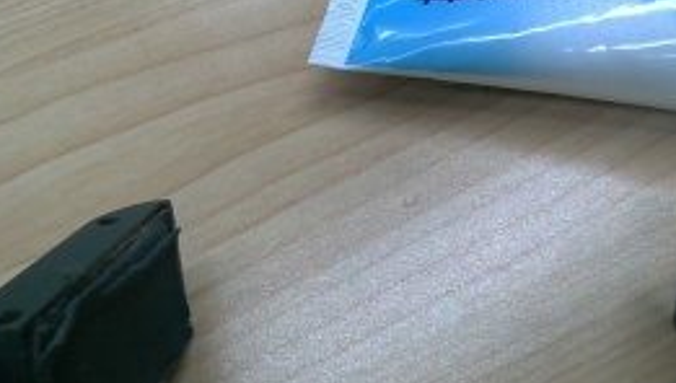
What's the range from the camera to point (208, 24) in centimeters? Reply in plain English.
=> The camera is separated from point (208, 24) by 13.5 centimeters.
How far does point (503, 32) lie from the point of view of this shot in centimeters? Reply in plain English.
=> The depth of point (503, 32) is 10.5 centimeters.
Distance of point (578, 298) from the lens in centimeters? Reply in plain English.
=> Measured from the camera, point (578, 298) is 9.8 centimeters away.
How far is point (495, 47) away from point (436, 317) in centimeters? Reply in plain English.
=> The Euclidean distance from point (495, 47) to point (436, 317) measures 5.2 centimeters.
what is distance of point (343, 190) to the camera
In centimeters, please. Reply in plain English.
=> The depth at point (343, 190) is 11.2 centimeters.
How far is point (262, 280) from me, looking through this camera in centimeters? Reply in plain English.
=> The distance between the lens and point (262, 280) is 10.5 centimeters.
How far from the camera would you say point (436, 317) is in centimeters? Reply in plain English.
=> The range from the camera to point (436, 317) is 9.9 centimeters.
